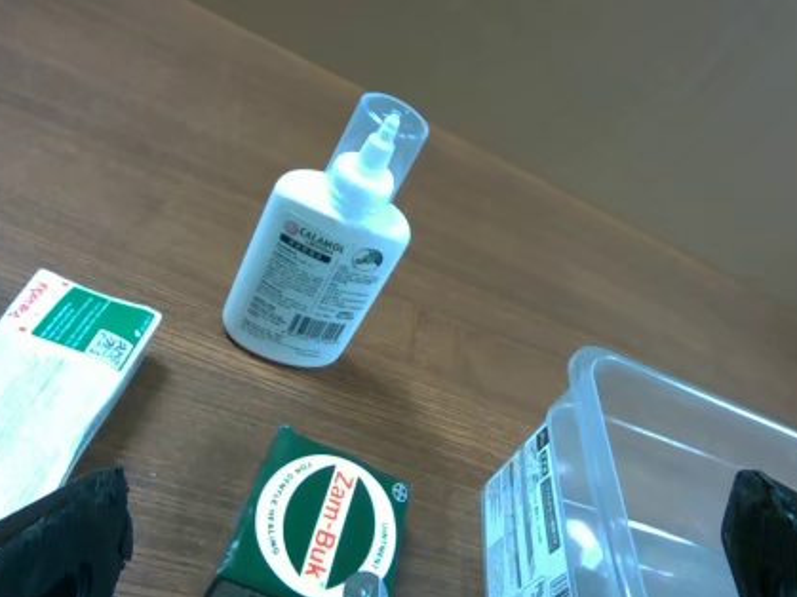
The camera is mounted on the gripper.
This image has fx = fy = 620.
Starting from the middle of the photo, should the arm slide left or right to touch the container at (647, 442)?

Right.

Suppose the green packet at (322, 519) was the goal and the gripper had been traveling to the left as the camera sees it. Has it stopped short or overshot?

Stopped short.

